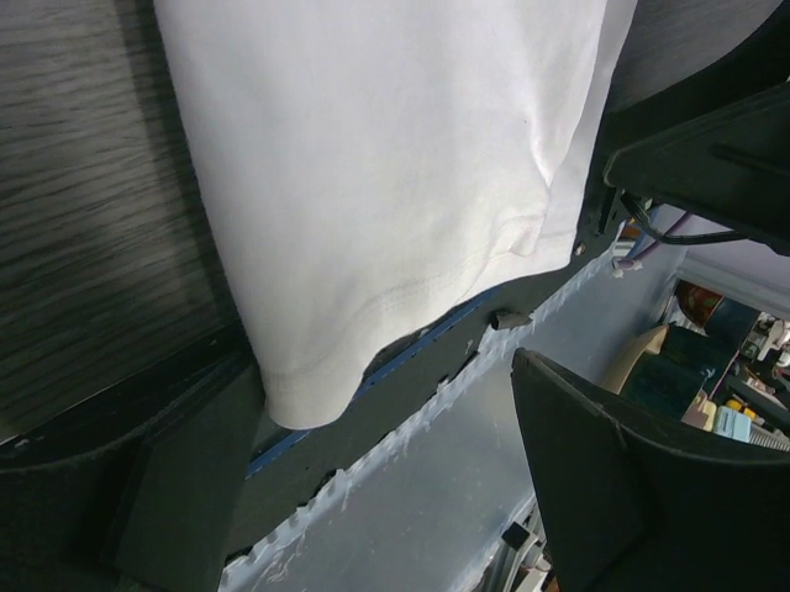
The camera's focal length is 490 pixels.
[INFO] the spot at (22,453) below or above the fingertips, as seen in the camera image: below
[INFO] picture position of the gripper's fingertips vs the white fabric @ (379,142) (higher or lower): lower
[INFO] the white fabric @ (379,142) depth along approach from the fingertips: 3.6 centimetres
